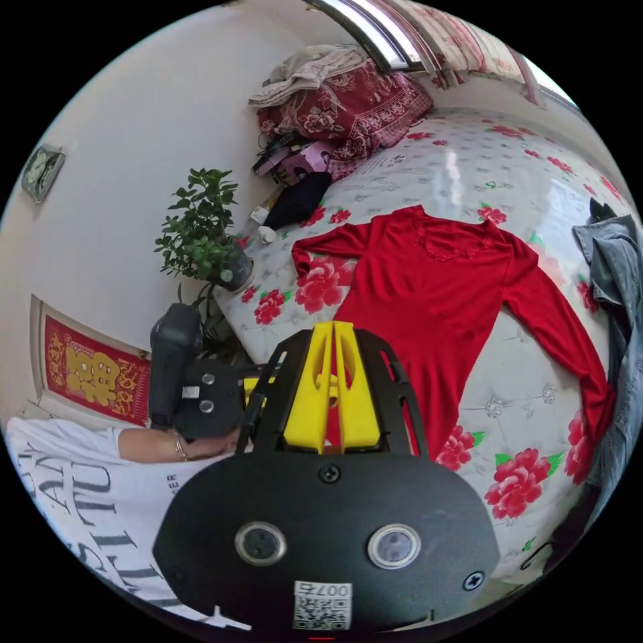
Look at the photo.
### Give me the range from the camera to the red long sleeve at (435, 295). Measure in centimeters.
34.4

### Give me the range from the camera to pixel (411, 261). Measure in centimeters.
40.1

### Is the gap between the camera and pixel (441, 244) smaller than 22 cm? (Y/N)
N

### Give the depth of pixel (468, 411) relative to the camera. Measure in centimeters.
24.3

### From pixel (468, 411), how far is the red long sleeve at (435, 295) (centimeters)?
23.5

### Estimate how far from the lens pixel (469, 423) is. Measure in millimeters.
234

